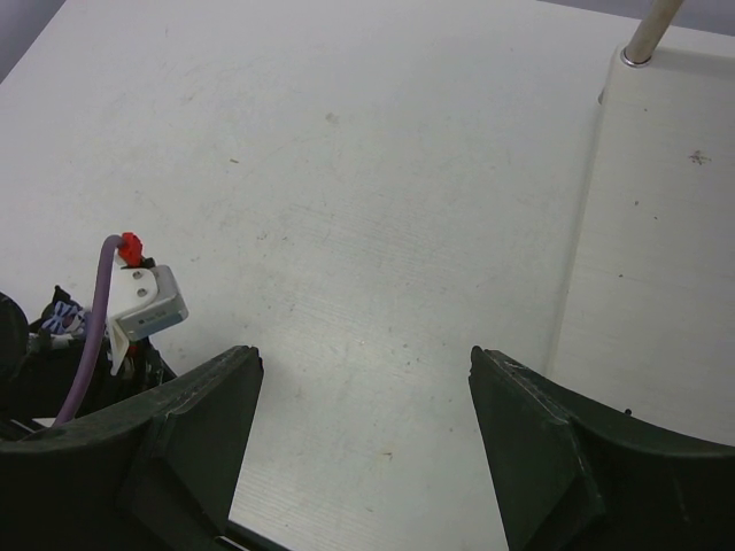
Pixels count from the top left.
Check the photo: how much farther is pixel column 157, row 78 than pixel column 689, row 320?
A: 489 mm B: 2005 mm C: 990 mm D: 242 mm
D
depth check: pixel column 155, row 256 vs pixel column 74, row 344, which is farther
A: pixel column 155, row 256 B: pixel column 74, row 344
A
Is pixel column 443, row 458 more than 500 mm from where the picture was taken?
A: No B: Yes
A
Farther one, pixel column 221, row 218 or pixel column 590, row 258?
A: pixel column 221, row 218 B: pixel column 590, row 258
A
